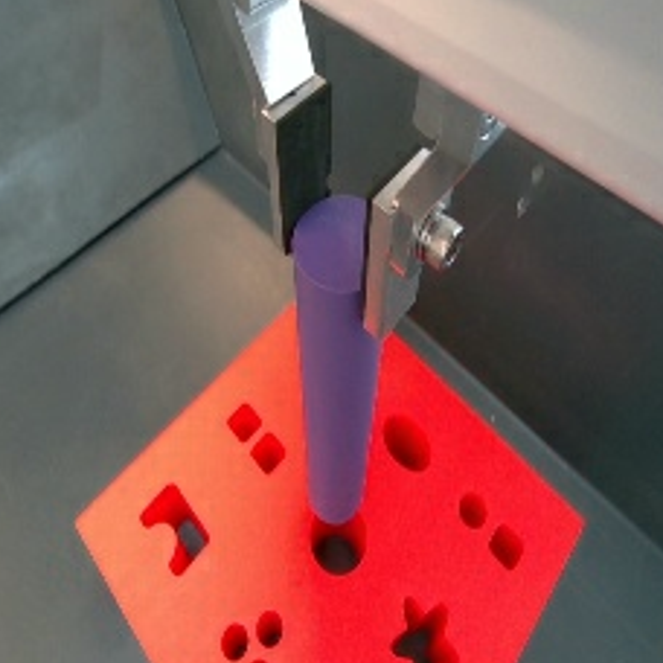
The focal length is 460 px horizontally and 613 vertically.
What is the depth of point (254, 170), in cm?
49.0
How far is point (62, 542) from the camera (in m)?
0.327
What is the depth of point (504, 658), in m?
0.252
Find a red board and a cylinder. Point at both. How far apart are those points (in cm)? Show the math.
Red board: pixel (207, 542), depth ≈ 30.0 cm
Cylinder: pixel (338, 362), depth ≈ 16.1 cm
Offset in the image plane ≈ 12.1 cm
Depth offset = 30.0 - 16.1 = 13.9 cm
Straight-line distance = √(offset in the image plane² + depth offset²) = √(12.1² + 13.9²) = 18.4 cm
